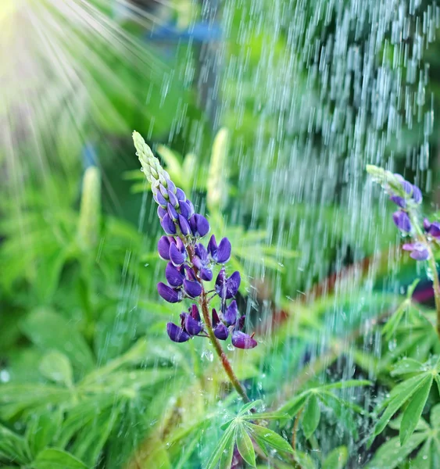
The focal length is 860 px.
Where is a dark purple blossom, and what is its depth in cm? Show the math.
Location: (220, 250)
Opposite edges: (212, 234), (225, 263)
Size in pixels = sqrt((225 - 212)^2 + (263 - 234)^2) = 32 px
Real size: about 1.9 cm
Distance from the camera = focal length * real size / size in pixels = 860 * 1.9 / 32 = 51.1 cm
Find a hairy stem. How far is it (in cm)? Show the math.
Location: (220, 349)
Opposite edges: (200, 295), (245, 402)
Size in pixels = sqrt((245 - 200)^2 + (402 - 295)^2) = 116 px
Real size: about 6.8 cm
Distance from the camera = focal length * real size / size in pixels = 860 * 6.8 / 116 = 50.4 cm
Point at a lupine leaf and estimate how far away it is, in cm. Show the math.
Location: (414, 410)
Opposite edges: (400, 443), (430, 376)
Size in pixels = sqrt((430 - 400)^2 + (443 - 376)^2) = 73 px
Real size: about 4.3 cm
Distance from the camera = focal length * real size / size in pixels = 860 * 4.3 / 73 = 50.7 cm
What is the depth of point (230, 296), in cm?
51.5
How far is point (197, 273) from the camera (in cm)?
50.6
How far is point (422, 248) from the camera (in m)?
0.56
